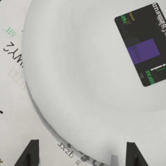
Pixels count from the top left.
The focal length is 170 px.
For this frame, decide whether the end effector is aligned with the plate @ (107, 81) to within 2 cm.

no

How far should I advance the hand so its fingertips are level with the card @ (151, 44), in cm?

7.3 cm

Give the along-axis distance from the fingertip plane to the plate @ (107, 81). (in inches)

2.5 in

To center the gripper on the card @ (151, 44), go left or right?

right

